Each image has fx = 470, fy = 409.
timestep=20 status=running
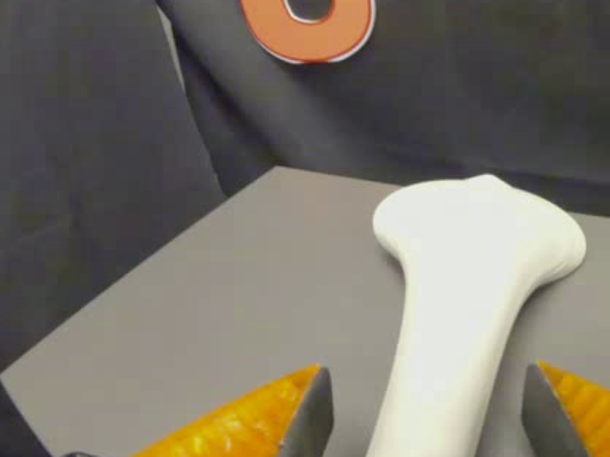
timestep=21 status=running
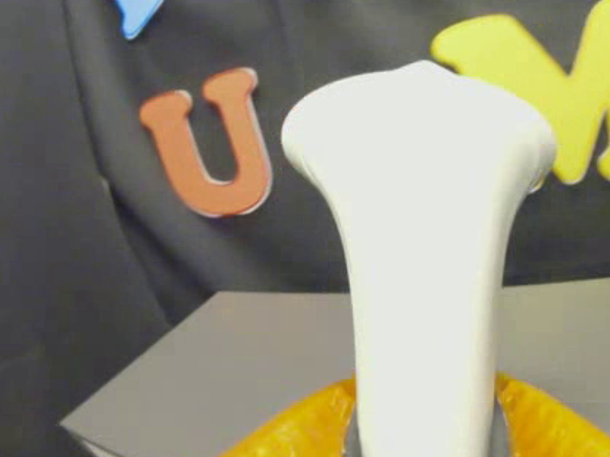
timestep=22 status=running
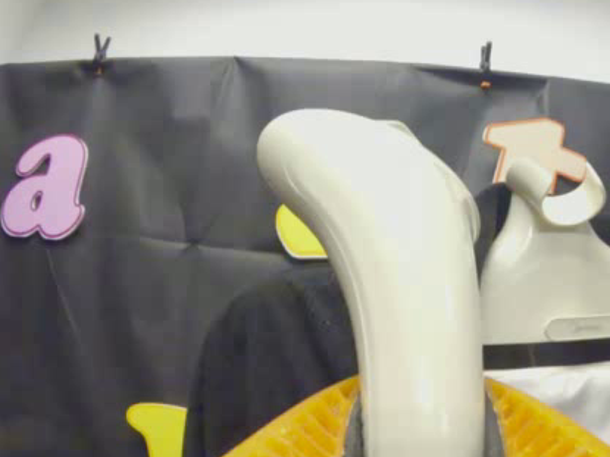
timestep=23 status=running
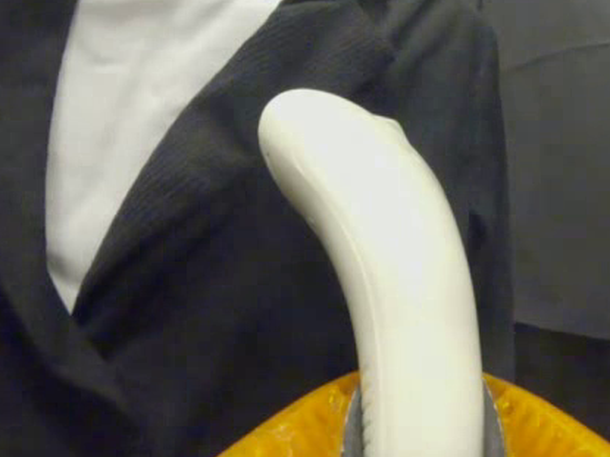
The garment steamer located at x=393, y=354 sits 0.11 meters from the camera.
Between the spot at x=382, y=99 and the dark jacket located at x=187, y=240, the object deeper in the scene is the spot at x=382, y=99.
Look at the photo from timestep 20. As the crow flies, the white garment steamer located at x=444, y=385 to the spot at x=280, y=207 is 0.24 meters.
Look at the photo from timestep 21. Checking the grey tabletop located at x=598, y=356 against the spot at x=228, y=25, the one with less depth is the grey tabletop located at x=598, y=356.
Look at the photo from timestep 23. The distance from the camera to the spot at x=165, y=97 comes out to 0.22 meters.
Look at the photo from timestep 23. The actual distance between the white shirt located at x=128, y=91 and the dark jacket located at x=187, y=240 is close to 0.09 meters.
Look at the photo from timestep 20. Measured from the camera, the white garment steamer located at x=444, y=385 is 0.15 meters away.
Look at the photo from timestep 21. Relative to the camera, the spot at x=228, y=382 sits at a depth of 0.42 meters.
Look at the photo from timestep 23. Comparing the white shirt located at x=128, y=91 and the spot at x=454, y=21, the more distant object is the spot at x=454, y=21.
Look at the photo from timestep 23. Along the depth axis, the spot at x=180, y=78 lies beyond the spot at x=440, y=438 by 0.13 meters.
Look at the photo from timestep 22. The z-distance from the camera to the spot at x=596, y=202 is 0.24 meters.
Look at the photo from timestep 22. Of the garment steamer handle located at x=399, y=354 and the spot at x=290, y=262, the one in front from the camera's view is the garment steamer handle located at x=399, y=354.
